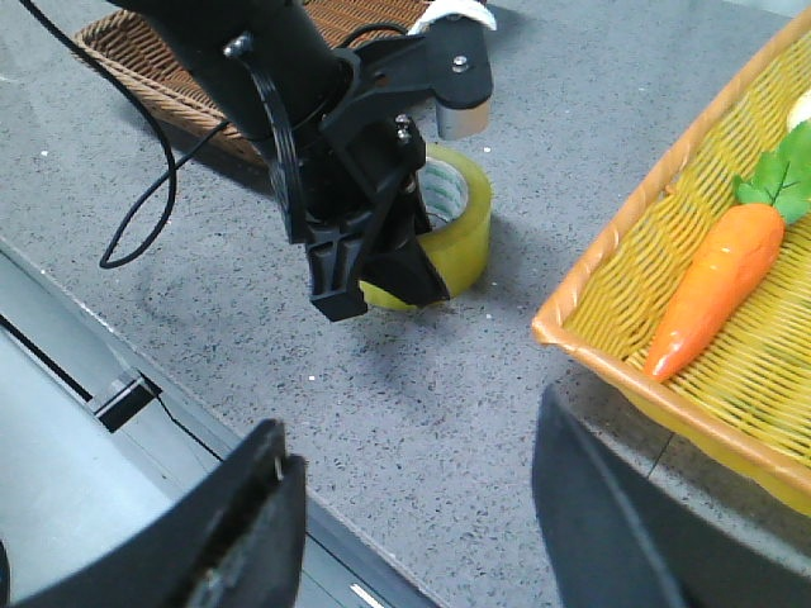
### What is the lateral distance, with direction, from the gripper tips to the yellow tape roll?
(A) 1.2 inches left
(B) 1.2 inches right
B

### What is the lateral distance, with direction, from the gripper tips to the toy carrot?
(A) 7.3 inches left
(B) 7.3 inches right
B

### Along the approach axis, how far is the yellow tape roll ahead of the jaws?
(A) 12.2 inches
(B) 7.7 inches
A

